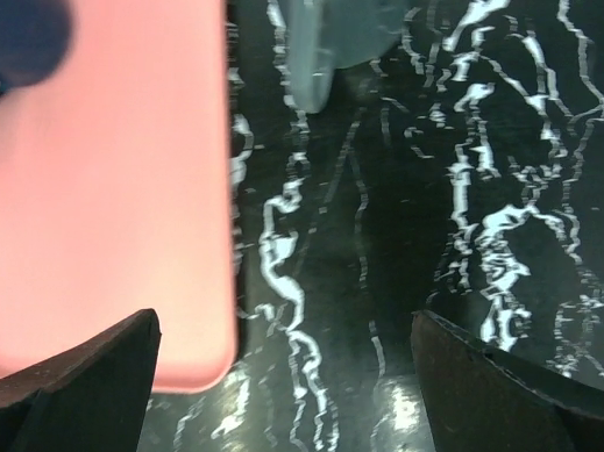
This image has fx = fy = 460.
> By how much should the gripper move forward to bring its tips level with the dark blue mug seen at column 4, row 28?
20.5 centimetres
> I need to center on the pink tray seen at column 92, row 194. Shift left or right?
left
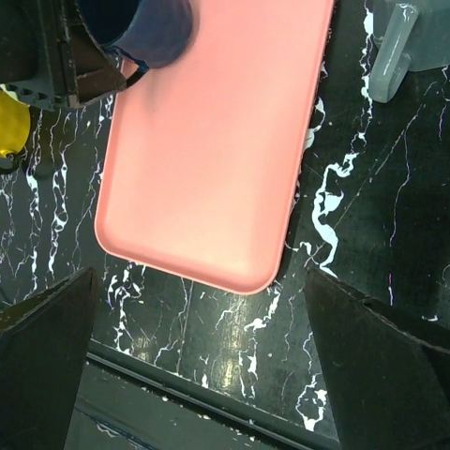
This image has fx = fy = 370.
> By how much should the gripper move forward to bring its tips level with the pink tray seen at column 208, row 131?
23.2 centimetres
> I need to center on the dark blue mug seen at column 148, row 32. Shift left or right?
left
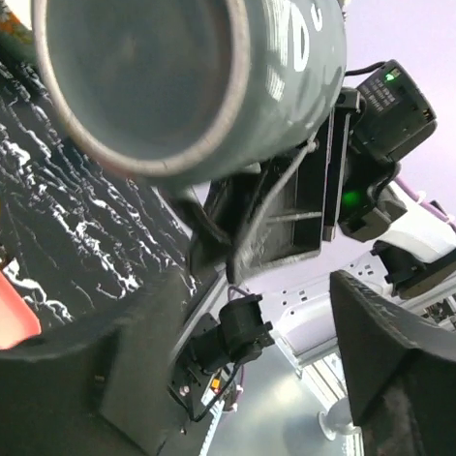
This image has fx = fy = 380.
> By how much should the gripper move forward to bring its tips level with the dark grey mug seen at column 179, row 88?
2.3 centimetres
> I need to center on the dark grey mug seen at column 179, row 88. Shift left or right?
left
